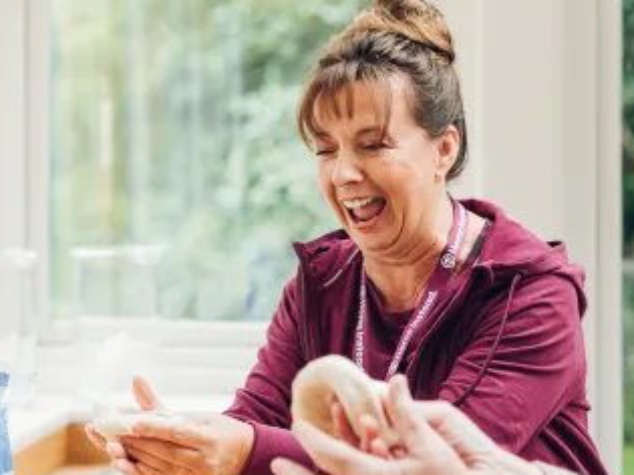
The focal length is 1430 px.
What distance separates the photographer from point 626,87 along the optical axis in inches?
104

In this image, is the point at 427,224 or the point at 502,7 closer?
the point at 427,224

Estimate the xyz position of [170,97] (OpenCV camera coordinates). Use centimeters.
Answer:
(-29, -28, 287)

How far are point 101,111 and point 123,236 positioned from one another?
0.84 ft

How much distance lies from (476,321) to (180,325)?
1.19 m

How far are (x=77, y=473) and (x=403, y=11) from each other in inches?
43.1

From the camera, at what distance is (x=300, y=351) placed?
77.5 inches

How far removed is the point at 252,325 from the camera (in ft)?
9.40

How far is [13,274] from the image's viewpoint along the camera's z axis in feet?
8.87

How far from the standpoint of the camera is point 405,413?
122 centimetres

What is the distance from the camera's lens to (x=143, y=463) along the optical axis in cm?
179

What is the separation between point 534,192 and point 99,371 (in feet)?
2.70

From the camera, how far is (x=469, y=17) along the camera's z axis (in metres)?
2.61

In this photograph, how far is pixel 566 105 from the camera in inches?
103

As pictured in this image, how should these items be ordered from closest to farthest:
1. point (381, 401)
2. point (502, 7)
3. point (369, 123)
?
point (381, 401)
point (369, 123)
point (502, 7)

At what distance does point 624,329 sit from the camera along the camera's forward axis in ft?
8.76

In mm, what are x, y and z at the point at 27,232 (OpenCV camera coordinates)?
(-584, -10, 2909)

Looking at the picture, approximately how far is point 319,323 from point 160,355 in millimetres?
898

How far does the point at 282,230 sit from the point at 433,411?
5.13 feet

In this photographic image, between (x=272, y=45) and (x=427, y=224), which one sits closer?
(x=427, y=224)

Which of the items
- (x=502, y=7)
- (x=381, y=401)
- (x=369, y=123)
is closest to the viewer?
(x=381, y=401)

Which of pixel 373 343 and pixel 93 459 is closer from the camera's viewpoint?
pixel 373 343

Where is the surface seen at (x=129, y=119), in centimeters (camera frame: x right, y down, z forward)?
(-38, -24, 289)
